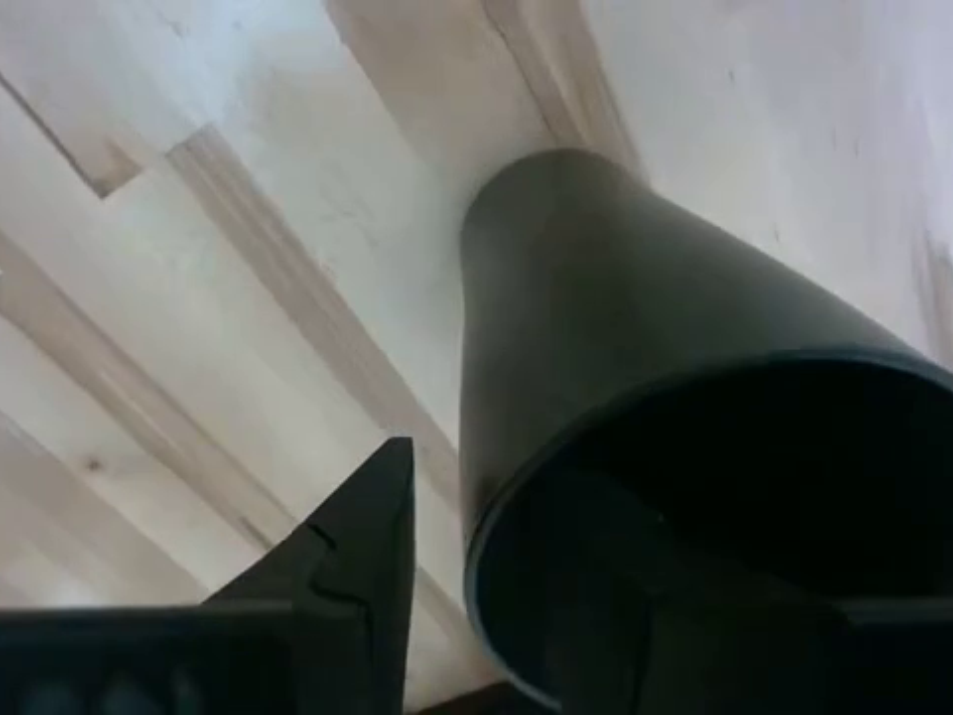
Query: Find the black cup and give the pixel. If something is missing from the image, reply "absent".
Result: (656, 378)
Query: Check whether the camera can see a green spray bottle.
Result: nope
